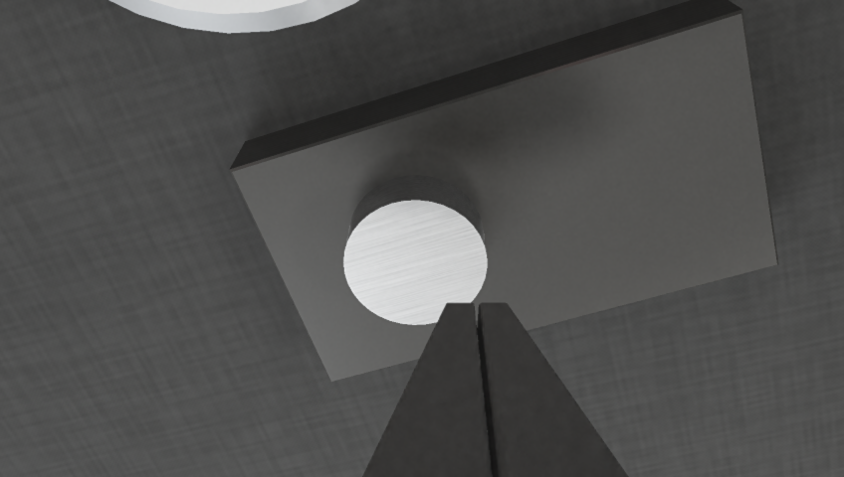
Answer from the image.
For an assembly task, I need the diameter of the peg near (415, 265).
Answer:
3 cm
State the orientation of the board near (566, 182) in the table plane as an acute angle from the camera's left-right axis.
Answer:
18 degrees
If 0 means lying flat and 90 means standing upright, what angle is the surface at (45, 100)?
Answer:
0 degrees
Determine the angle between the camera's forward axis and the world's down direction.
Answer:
28 degrees
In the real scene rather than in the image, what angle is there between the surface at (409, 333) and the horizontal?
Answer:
0 degrees
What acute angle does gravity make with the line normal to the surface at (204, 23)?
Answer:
45 degrees
